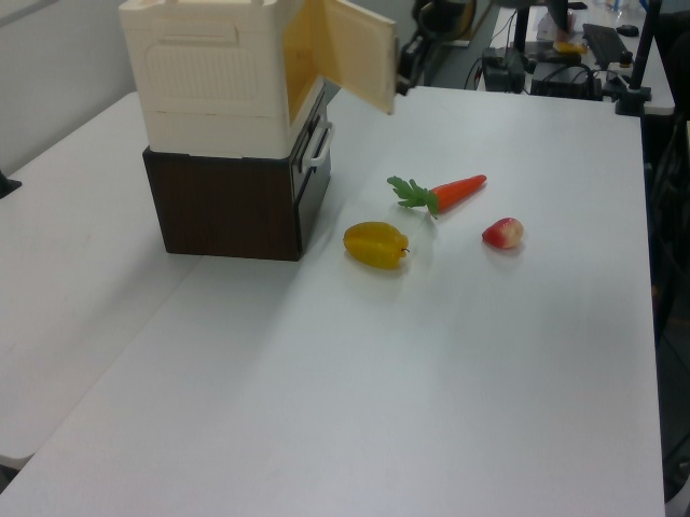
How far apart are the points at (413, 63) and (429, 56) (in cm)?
7.7
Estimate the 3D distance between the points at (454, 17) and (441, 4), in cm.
3.2
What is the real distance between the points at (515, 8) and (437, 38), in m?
0.204
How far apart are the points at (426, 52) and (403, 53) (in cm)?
4.8
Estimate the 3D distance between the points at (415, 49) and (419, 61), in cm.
4.4
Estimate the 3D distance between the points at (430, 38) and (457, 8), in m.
0.066
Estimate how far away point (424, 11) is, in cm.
100.6
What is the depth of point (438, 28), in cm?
101.5
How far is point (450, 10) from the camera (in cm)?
99.5
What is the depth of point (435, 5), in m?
1.003
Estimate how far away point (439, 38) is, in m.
1.066
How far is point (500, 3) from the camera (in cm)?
88.1
